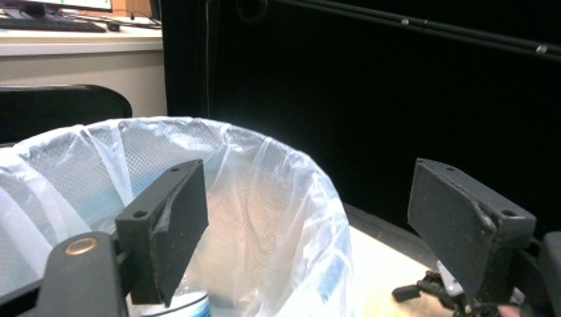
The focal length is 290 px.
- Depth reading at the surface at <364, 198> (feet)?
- About 4.9 feet.
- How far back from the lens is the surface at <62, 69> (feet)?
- About 4.3 feet.
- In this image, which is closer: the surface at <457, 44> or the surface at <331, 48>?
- The surface at <457, 44>.
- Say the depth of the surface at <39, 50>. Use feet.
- About 4.0 feet.
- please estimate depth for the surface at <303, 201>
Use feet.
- About 0.8 feet.
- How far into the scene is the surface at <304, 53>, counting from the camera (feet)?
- About 4.5 feet.
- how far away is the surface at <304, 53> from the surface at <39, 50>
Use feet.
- About 3.8 feet.
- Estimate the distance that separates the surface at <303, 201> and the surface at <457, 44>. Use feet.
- About 3.6 feet.
